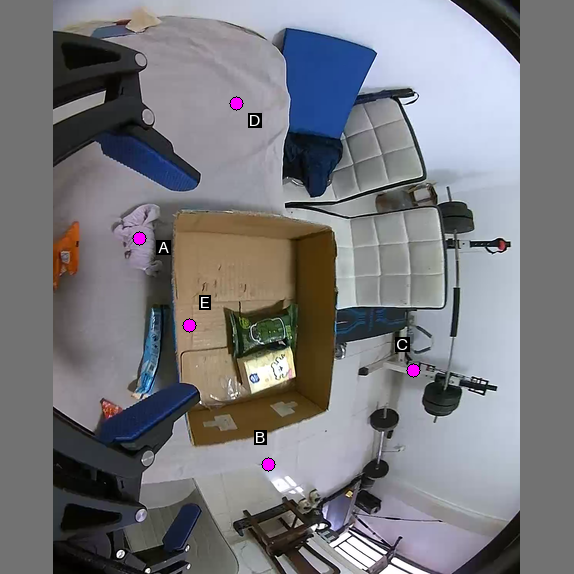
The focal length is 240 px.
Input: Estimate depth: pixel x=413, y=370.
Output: 63.2 inches
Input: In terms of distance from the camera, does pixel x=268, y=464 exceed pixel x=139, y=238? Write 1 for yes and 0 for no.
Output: 1
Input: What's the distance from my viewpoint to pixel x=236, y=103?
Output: 15.0 inches
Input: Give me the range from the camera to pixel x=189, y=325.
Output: 14.2 inches
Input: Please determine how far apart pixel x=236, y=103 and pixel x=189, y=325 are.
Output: 17.9 inches
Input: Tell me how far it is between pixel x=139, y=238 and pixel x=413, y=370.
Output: 76.5 inches
